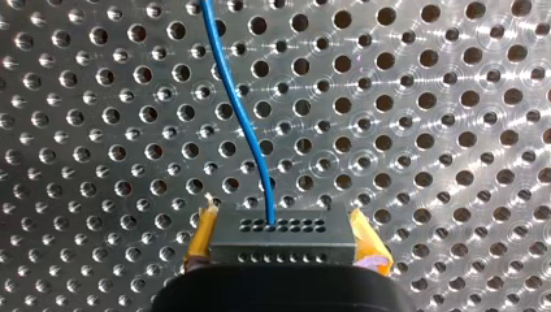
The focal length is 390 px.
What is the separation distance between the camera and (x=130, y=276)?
0.756 ft

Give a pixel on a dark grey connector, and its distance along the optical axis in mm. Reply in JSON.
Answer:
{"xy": [282, 233], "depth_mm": 114}

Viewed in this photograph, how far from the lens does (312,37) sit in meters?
0.188

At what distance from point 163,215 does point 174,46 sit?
9.1 centimetres

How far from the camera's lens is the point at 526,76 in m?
0.185

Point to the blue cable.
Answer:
(247, 129)

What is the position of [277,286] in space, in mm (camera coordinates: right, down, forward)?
(0, 24, 78)

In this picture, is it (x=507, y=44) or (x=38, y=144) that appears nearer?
(x=507, y=44)

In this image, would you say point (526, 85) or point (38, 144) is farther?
point (38, 144)

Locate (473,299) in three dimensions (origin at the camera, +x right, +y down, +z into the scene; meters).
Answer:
(0.109, 0.073, 0.218)

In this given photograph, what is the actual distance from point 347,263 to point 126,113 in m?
0.147

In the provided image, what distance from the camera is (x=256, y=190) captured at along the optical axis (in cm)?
21.0

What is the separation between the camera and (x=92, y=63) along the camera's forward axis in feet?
0.656

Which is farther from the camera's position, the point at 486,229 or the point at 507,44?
the point at 486,229

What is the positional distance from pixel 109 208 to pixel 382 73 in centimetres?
16.4

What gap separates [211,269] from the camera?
8.3 cm

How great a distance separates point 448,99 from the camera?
7.49 inches

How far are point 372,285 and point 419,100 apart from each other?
0.139m

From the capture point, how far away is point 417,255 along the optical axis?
214 millimetres
